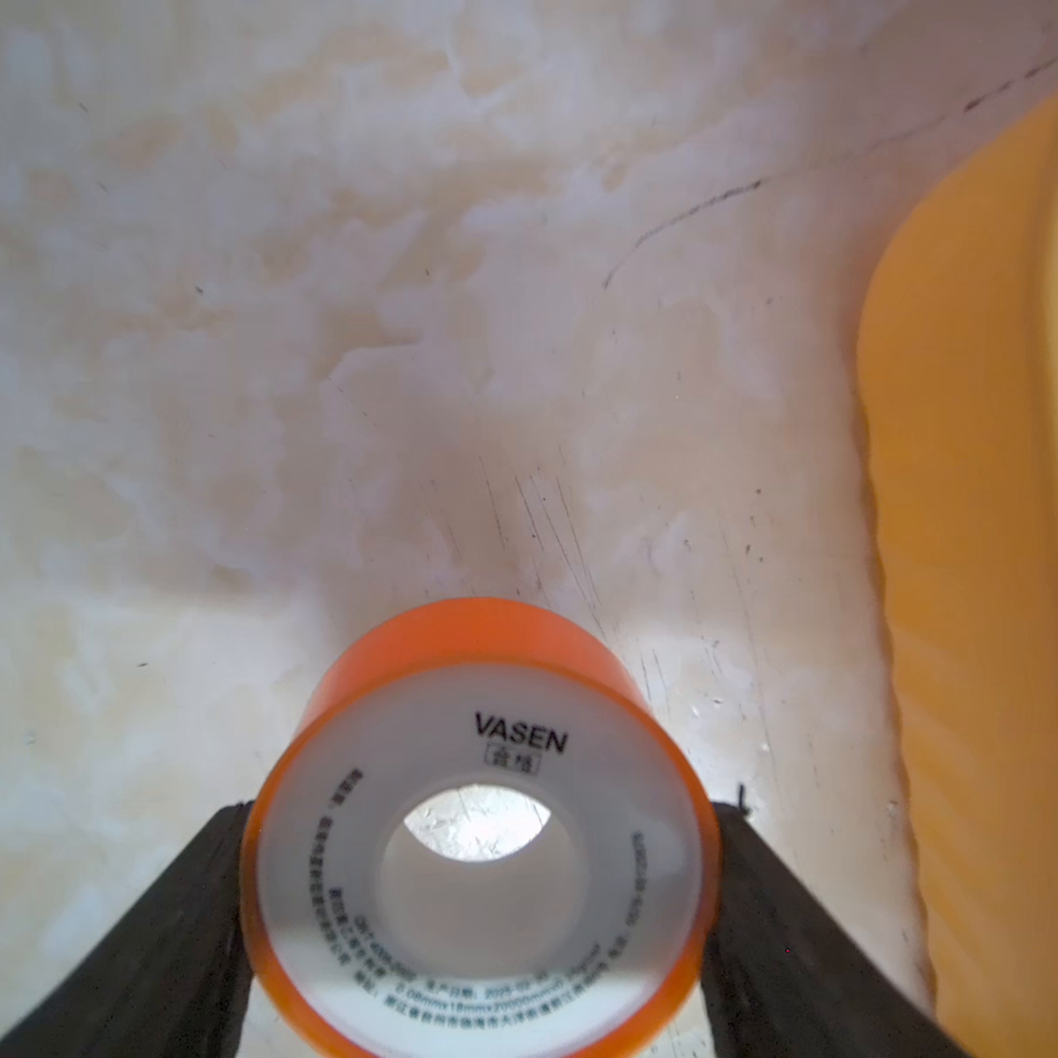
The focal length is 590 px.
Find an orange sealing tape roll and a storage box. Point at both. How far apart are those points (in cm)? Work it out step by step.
Orange sealing tape roll: pixel (468, 681), depth ≈ 7.8 cm
Storage box: pixel (969, 547), depth ≈ 9.7 cm
Difference across the image ≈ 8.4 cm
Depth difference = 9.7 - 7.8 = 1.9 cm
Total distance = √(difference across the image² + depth difference²) = √(8.4² + 1.9²) = 8.6 cm
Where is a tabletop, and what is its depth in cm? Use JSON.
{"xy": [73, 368], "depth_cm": 14.3}
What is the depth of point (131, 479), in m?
0.14
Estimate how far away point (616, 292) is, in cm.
13.5
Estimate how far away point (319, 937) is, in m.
0.08
